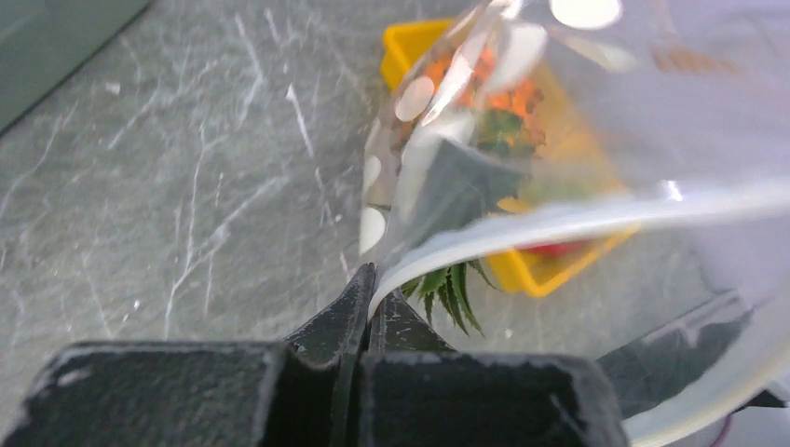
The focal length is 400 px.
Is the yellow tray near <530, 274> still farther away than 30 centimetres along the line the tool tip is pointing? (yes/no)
no
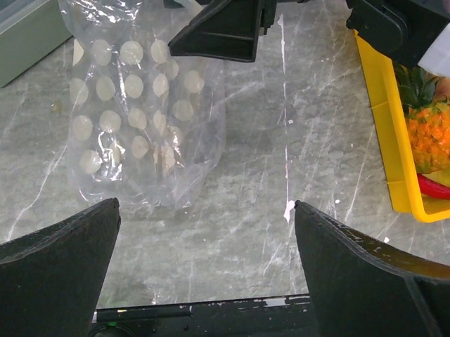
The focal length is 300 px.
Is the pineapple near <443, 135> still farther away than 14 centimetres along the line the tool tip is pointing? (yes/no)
yes
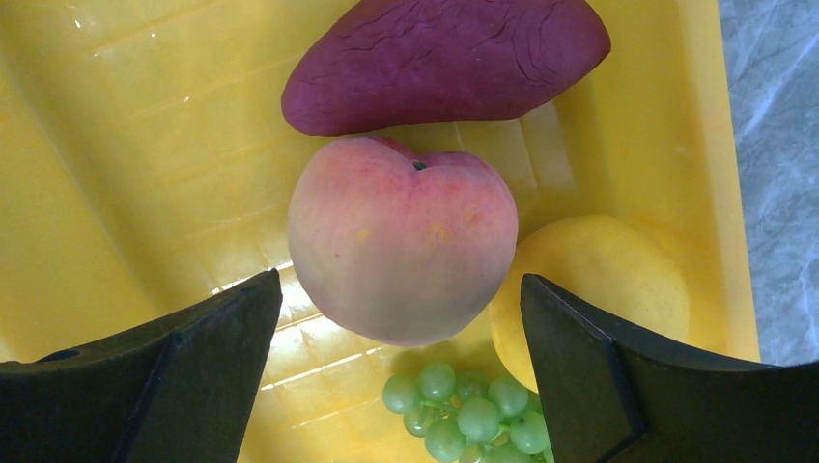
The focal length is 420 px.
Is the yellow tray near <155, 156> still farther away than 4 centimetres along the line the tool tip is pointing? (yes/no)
yes
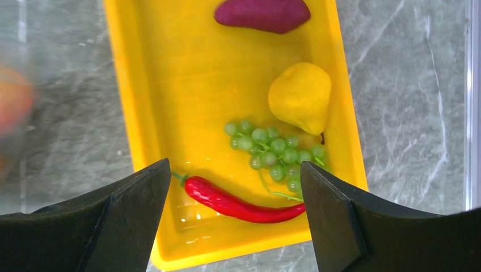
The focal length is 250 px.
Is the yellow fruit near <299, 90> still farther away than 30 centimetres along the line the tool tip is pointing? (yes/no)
no
